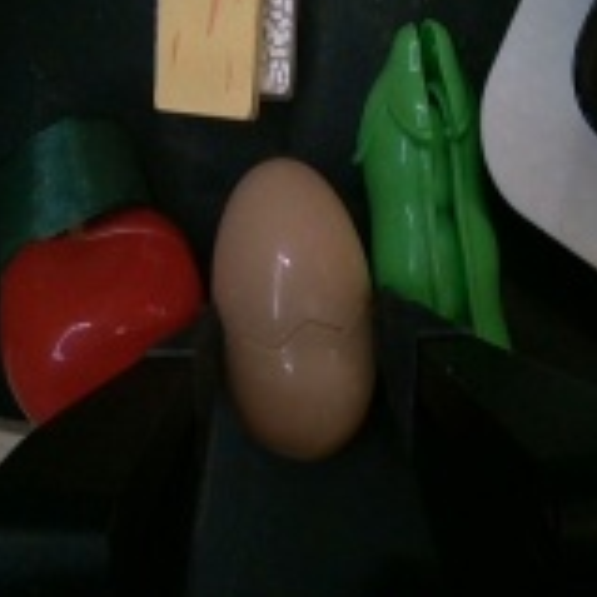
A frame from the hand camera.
Question: For this image, determine the depth of the white tray @ (595, 69). Measure in centimetres. Digits only.
Answer: 14.4

Question: How far does the green pepper @ (433, 182) lie from the point of view of this shot? Measure in centimetres. Digits only.
Answer: 15.4

Question: Checking: how far is the green cap @ (73, 178) from my camera right now? Measure in centimetres. Digits only.
Answer: 15.4

Question: Taking pixel (317, 373) as the reference, how far behind it is pixel (264, 474) in depth? Measure in centimetres. Digits only.
Answer: 5.4

Question: Pixel (550, 422) is how far from the camera? Measure in centimetres. Digits only.
Answer: 8.6

Question: The egg @ (290, 306) is how far from the camera? Measure in centimetres. Digits only.
Answer: 13.7

Question: closer to camera: pixel (50, 527) or pixel (358, 324)?
Answer: pixel (50, 527)

